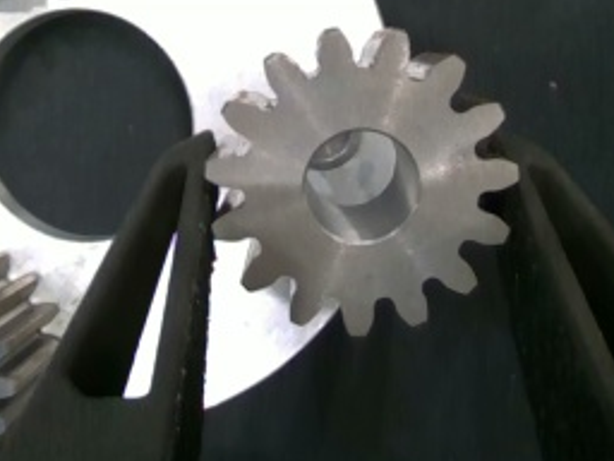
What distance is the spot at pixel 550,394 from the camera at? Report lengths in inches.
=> Roughly 3.7 in
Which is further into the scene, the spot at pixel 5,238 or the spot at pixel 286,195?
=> The spot at pixel 5,238
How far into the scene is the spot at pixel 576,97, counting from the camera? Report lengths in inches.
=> Roughly 6.5 in
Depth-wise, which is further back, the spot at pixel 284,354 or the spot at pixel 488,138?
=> The spot at pixel 284,354
